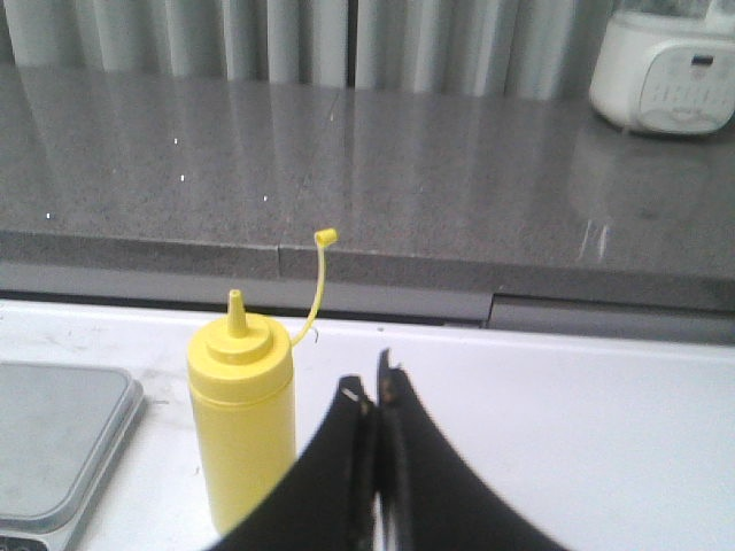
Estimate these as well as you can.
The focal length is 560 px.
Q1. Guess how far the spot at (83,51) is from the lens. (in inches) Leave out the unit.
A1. 45.4

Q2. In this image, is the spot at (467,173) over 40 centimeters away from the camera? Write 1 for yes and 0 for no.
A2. 1

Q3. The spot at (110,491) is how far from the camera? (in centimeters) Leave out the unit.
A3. 42.3

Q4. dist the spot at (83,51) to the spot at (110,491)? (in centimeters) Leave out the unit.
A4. 101.7

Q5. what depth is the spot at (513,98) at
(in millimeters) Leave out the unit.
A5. 1093

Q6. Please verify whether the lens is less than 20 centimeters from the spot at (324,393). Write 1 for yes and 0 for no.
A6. 0

